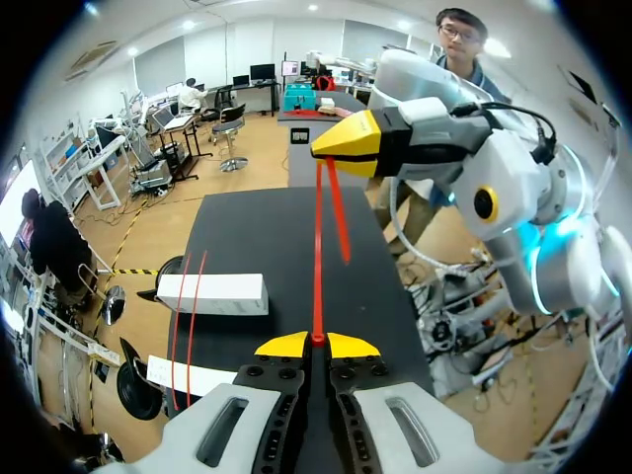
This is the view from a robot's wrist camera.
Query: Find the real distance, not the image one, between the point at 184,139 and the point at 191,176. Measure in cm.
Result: 180.8 cm
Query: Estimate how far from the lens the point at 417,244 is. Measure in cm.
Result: 177.8 cm
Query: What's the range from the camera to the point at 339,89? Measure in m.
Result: 3.638 m
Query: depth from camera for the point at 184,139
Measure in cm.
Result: 302.8 cm
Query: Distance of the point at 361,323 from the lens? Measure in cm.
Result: 51.5 cm
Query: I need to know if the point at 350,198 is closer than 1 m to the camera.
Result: yes
